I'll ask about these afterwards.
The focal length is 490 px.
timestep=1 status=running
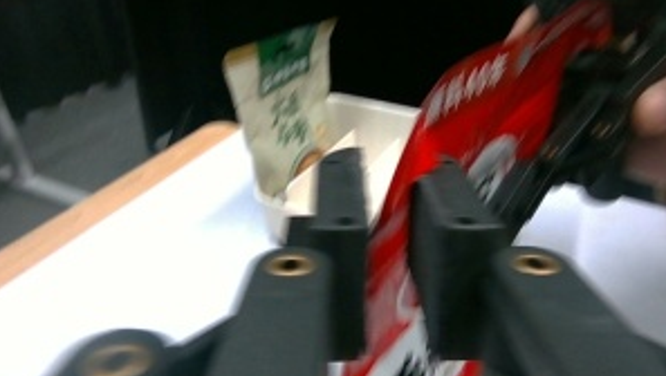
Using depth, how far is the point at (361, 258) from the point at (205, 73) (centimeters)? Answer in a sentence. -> The segment joining the point at (361, 258) and the point at (205, 73) has a length of 148.9 centimetres.
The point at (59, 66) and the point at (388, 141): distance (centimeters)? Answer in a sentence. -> The point at (59, 66) and the point at (388, 141) sit about 225.2 centimetres from each other.
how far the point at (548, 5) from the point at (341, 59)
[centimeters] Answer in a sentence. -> Going straight from the point at (548, 5) to the point at (341, 59) covers 95.4 centimetres.
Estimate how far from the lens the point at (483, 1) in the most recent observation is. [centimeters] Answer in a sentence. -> The point at (483, 1) in the most recent observation sits 91.3 centimetres from the camera.
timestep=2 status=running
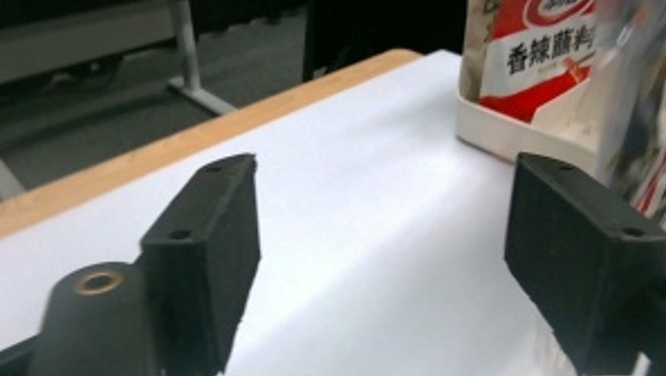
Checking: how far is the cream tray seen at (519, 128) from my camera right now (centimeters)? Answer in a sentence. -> From the lens, the cream tray seen at (519, 128) is about 46.0 centimetres away.
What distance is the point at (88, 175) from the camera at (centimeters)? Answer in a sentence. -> The z-distance from the camera to the point at (88, 175) is 47.6 centimetres.
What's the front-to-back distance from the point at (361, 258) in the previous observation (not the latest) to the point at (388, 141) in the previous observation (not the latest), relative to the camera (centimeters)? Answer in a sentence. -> Along the optical axis, the point at (388, 141) in the previous observation (not the latest) is offset behind the point at (361, 258) in the previous observation (not the latest) by 40.4 centimetres.
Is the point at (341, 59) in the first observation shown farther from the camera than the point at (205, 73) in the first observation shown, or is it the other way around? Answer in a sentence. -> Comparing the point at (341, 59) in the first observation shown with the point at (205, 73) in the first observation shown, the object at greater depth is the point at (205, 73) in the first observation shown.
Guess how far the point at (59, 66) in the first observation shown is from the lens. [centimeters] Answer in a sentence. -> The camera is separated from the point at (59, 66) in the first observation shown by 226.4 centimetres.
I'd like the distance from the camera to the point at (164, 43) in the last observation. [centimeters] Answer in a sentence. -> The point at (164, 43) in the last observation lies at roughly 230.1 centimetres from the camera.
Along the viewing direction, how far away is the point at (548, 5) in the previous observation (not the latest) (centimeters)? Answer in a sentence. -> Along the camera's viewing axis, the point at (548, 5) in the previous observation (not the latest) is 22.5 centimetres out.
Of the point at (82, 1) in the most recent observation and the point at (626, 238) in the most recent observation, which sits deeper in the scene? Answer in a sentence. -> Comparing the point at (626, 238) in the most recent observation and the point at (82, 1) in the most recent observation, the more distant object is the point at (82, 1) in the most recent observation.
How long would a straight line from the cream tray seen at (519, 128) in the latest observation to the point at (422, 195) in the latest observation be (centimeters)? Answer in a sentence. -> The cream tray seen at (519, 128) in the latest observation and the point at (422, 195) in the latest observation sit about 11.6 centimetres from each other.
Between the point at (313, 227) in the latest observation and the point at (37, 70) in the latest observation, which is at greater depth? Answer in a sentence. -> For the point at (313, 227) in the latest observation versus the point at (37, 70) in the latest observation, the deeper object is the point at (37, 70) in the latest observation.
